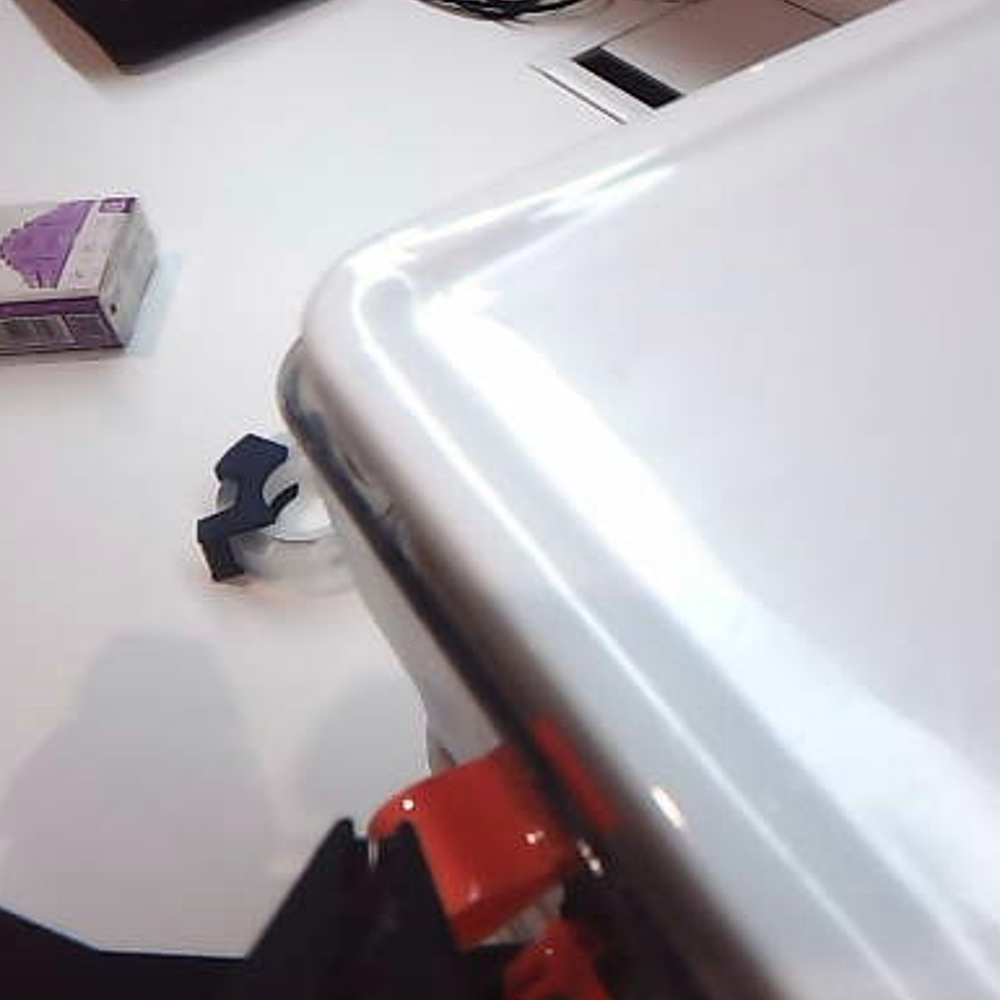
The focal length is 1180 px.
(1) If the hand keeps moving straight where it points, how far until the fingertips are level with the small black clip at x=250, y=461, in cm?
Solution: ~20.7 cm
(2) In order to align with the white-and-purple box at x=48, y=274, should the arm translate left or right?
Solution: Left
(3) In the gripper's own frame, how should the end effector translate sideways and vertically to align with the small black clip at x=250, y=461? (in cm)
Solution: 6.1 cm to the left; 10.0 cm down
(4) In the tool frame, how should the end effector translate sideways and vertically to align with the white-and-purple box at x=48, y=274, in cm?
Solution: 13.8 cm to the left; 7.9 cm down
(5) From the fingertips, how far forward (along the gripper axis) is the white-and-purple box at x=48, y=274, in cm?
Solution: ~28.1 cm
